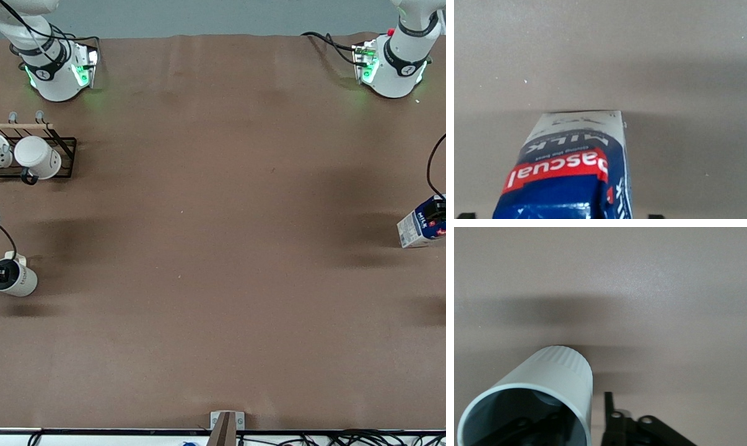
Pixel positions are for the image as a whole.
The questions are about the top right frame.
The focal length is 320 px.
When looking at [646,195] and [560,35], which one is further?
[646,195]

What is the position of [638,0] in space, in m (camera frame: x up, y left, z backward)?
(0.096, -0.033, -0.288)

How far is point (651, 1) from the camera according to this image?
0.29m

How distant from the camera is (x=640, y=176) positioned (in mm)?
324

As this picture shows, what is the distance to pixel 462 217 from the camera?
0.484 ft

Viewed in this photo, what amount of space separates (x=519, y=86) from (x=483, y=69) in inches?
1.47

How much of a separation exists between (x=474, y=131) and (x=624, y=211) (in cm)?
20.5

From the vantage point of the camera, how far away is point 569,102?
307 millimetres

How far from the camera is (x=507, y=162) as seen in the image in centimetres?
32.0

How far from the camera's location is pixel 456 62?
29.8cm

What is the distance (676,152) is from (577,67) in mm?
125

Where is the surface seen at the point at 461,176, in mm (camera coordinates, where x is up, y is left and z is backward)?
(-69, 143, -323)

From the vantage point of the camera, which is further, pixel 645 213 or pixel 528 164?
pixel 645 213

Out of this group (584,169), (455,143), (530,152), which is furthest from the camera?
(455,143)

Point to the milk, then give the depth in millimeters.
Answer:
[562,186], 138 millimeters

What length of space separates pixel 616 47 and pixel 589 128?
11.0cm

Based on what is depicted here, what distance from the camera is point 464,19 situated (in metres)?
0.29

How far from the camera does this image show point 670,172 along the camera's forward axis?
323mm
